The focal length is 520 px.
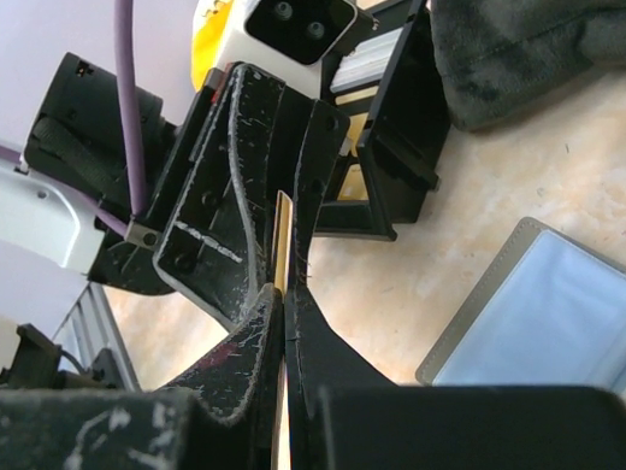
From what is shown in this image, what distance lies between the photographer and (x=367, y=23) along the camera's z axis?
247 millimetres

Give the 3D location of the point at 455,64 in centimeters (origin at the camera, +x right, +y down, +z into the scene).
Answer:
(8.7, -10.4, 31.8)

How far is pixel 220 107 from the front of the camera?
0.219m

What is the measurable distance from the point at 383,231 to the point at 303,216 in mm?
134

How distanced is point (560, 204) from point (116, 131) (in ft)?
0.831

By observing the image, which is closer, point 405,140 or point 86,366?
point 405,140

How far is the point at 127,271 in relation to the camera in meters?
0.341

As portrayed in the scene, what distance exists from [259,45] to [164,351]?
39.6cm

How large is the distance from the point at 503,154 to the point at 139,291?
26.1 cm

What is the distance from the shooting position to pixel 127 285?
34.8 centimetres

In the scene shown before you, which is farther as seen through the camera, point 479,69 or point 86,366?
point 86,366

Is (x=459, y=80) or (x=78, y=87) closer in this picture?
(x=78, y=87)

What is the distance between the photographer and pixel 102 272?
0.342 metres

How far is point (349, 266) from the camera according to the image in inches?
15.90

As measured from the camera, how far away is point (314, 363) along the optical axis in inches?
3.50

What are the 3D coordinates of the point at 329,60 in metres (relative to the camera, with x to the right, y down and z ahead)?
(0.014, -0.151, 0.448)

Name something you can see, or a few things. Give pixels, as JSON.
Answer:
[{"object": "card", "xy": [283, 234]}]

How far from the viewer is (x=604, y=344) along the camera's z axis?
9.19 inches
